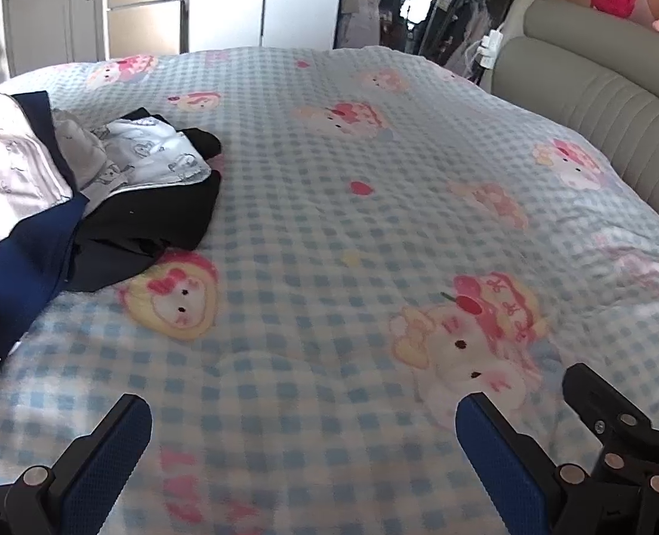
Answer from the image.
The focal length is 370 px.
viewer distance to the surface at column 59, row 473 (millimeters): 53
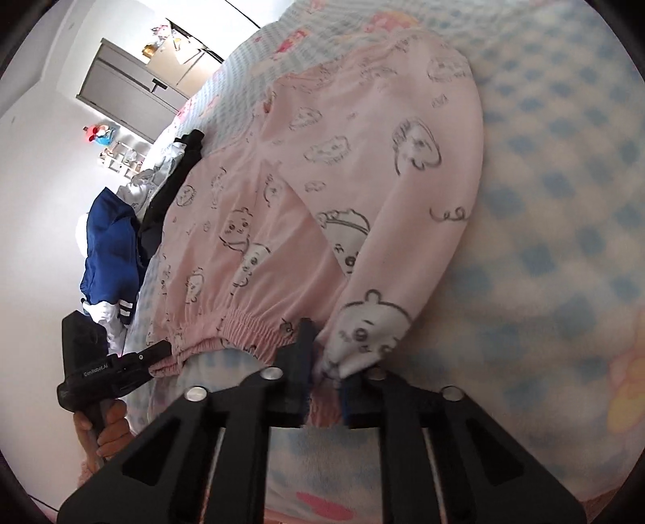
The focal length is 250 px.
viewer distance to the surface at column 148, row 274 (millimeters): 394
